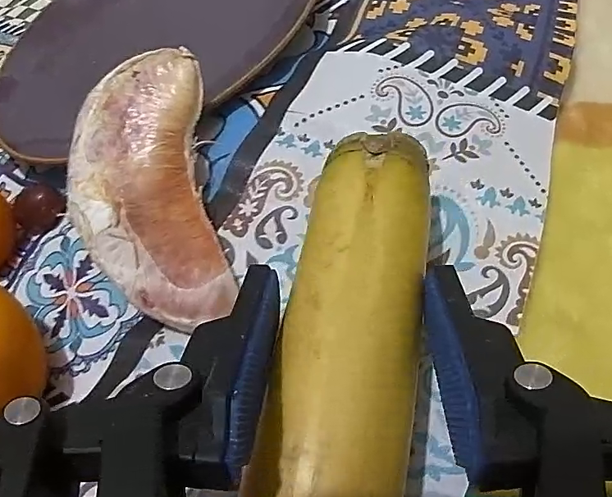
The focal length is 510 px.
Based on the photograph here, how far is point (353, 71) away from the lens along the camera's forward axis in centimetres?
18.6

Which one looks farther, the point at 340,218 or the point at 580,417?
the point at 340,218

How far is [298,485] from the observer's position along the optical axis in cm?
9.4

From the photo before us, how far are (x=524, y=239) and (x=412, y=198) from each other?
45 mm

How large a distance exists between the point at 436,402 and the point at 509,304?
35 mm

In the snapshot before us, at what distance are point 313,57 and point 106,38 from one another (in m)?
0.14

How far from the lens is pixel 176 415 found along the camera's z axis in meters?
0.08

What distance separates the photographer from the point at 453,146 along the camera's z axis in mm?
165

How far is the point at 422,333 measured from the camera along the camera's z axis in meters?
0.12

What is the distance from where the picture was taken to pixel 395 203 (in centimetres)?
12.5

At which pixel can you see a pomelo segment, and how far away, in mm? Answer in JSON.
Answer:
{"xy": [148, 189], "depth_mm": 156}

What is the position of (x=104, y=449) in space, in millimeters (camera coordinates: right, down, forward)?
(-31, 32, 69)

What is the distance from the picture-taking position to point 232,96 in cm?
19.5

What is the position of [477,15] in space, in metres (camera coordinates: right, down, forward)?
(0.074, -0.099, 0.194)

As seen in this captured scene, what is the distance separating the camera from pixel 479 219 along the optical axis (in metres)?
0.15

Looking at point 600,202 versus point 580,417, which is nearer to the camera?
point 580,417

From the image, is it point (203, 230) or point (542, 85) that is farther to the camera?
point (542, 85)

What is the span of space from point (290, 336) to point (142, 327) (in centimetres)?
6.2
